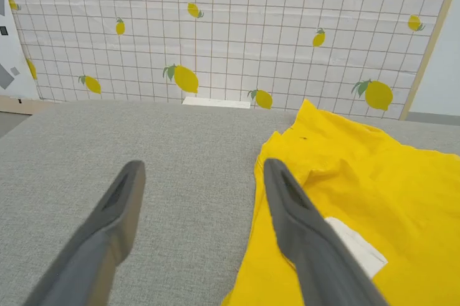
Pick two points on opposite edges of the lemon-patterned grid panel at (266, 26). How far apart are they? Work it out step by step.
Actual span ≈ 124.6 cm
Endpoints: (19, 26), (436, 26)
Span in pixels = 436 − 19 = 417 px
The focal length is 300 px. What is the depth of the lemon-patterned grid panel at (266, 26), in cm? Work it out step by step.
Depth = focal length × actual span / span in pixels = 300 × 124.6 / 417 = 89.6 cm
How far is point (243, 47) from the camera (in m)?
0.901
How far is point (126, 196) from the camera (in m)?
0.089
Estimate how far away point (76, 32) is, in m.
0.975
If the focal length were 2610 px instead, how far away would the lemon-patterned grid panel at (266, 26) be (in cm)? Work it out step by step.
Depth = focal length × actual span / span in pixels = 2610 × 124.6 / 417 = 779.9 cm
